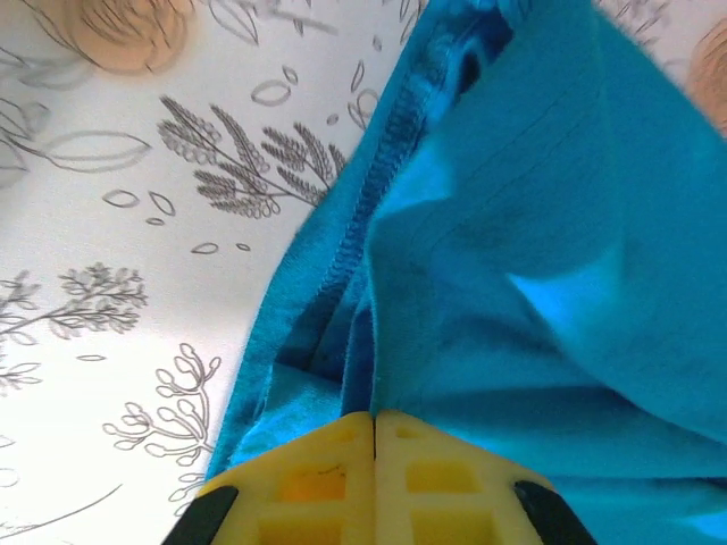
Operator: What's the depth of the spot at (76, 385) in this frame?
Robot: Roughly 109 mm from the viewpoint.
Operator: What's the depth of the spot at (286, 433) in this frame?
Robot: Roughly 116 mm from the viewpoint.
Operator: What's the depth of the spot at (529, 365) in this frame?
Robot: Roughly 137 mm from the viewpoint.
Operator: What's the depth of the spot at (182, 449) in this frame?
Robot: Roughly 121 mm from the viewpoint.
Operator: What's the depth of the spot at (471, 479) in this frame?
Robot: Roughly 67 mm from the viewpoint.
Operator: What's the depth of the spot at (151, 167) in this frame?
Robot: Roughly 101 mm from the viewpoint.
